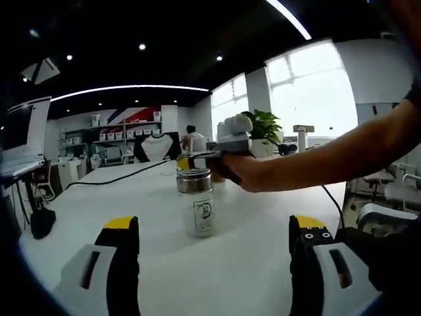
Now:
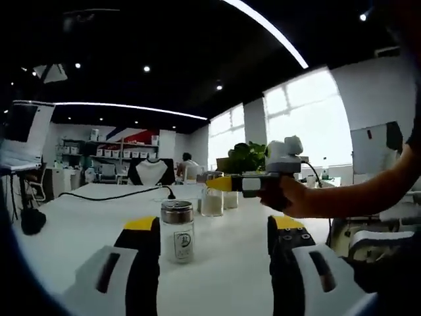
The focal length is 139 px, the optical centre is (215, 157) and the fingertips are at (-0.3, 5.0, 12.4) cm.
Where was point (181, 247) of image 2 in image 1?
[202, 219]
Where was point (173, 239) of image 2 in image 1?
[193, 210]
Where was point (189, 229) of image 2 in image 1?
[209, 198]
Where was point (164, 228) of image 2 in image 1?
[181, 199]
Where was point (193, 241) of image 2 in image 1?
[214, 211]
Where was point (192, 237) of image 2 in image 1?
[213, 207]
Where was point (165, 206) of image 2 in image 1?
[181, 174]
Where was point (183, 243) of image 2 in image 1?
[204, 214]
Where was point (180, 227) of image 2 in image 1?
[199, 196]
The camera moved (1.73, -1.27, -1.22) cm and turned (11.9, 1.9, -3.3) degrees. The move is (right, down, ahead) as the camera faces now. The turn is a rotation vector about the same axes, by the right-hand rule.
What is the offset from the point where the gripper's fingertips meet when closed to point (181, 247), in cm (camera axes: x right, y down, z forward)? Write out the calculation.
Match in image 1: (202, 219)
Lens distortion: too large to triangulate
Estimated depth ≈ 14.8 cm
Right of the camera ≈ -4.4 cm
Down from the camera ≈ 11.7 cm
Offset = (right, down, depth) − fingertips = (-4.4, 11.7, 14.8) − (-0.3, 5.0, 12.4) = (-4.1, 6.7, 2.4) cm
If I closed now, would that point be between the fingertips? no
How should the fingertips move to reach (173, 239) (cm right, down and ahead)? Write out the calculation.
Match in image 1: (193, 210)
Lens distortion: too large to triangulate
Estimated depth ≈ 14.8 cm
Right of the camera ≈ -5.3 cm
Down from the camera ≈ 10.4 cm
Offset = (right, down, depth) − fingertips = (-5.3, 10.4, 14.8) − (-0.3, 5.0, 12.4) = (-5.0, 5.4, 2.4) cm
If I closed now, would that point be between the fingertips? no
